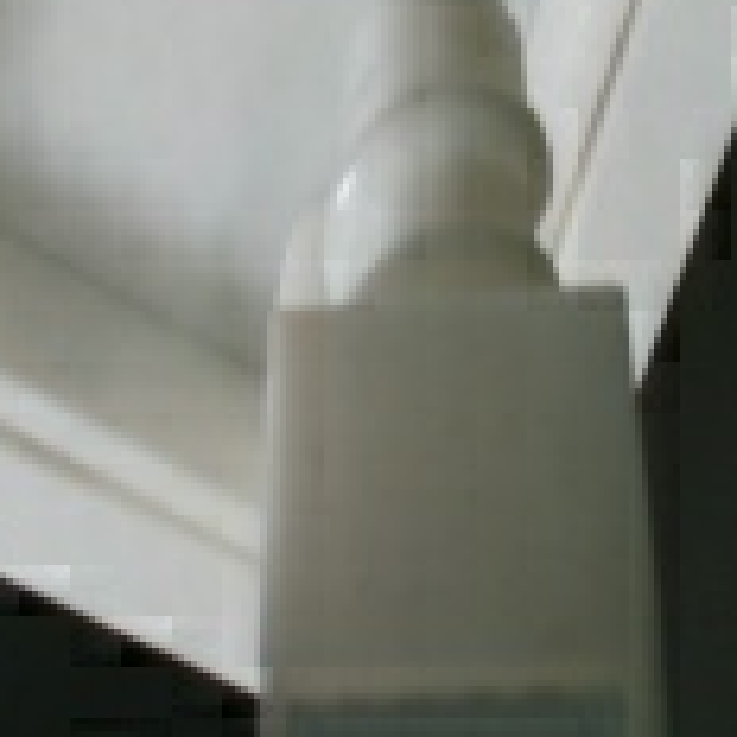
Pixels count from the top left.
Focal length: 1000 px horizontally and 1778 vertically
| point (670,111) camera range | 0.17 m. |
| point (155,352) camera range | 0.21 m. |
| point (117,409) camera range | 0.20 m. |
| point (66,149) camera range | 0.20 m. |
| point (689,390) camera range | 0.22 m. |
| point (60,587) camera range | 0.21 m. |
